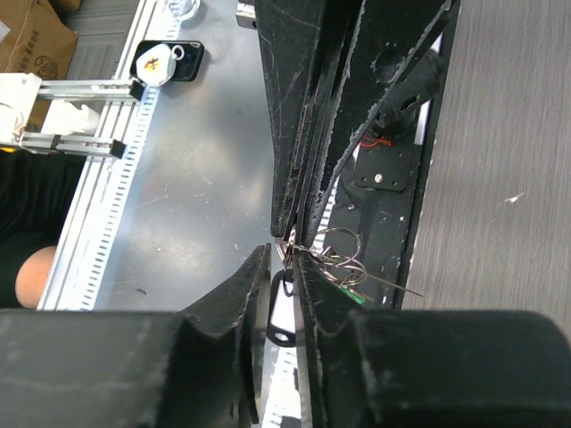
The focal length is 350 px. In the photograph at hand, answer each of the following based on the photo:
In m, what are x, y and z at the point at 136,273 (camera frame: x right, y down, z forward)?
(-0.245, 0.097, 0.564)

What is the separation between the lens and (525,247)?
0.395 meters

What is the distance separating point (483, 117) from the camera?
44.2 cm

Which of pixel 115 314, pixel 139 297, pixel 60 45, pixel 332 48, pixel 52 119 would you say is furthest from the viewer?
pixel 60 45

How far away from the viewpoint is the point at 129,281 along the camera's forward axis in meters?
0.565

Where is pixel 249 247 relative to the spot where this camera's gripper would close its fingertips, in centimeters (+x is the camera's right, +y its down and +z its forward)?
(-5.1, 3.1, 35.7)

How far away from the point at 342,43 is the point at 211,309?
0.078 meters

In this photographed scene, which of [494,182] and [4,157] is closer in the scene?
[494,182]

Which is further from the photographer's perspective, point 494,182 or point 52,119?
point 52,119

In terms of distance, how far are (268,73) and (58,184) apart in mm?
915

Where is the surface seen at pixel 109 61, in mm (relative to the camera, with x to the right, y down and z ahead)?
(-990, -850, 1928)

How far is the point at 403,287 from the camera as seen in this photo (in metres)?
0.432

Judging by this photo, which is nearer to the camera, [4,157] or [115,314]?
[115,314]

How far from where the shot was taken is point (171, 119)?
61.1 cm

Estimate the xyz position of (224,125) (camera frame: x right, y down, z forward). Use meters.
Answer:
(-0.102, -0.144, 0.570)

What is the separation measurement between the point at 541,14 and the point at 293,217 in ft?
1.696

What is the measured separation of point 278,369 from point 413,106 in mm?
359

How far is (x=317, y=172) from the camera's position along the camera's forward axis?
4.81 inches

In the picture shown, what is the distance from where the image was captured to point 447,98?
0.463 meters

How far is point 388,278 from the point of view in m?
0.438

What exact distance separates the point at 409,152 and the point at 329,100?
38.1cm

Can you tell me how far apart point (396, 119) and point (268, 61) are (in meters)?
0.305

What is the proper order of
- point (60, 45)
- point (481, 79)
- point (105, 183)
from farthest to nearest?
1. point (60, 45)
2. point (105, 183)
3. point (481, 79)

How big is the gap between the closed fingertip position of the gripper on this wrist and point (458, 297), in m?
0.338

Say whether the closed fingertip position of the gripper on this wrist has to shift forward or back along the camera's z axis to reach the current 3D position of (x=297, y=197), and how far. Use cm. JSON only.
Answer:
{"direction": "back", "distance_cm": 1.8}

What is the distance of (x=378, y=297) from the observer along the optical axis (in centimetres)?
43.7

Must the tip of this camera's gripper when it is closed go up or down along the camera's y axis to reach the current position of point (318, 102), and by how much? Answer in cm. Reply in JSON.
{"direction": "up", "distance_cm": 5.2}
